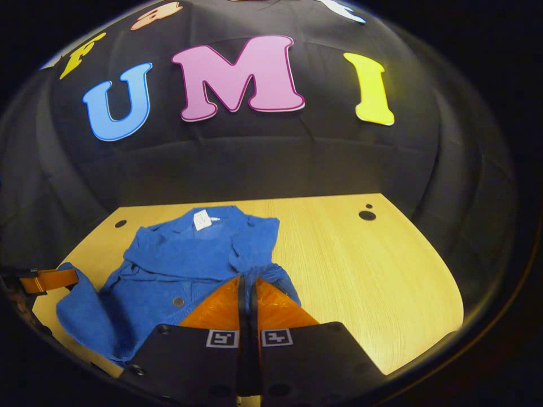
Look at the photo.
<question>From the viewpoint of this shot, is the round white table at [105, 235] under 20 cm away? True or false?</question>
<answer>This photo doesn't show any round white table.</answer>
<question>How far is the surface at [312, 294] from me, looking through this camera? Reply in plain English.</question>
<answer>26.5 cm, roughly.</answer>
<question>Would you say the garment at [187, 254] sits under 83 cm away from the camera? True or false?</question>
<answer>True.</answer>
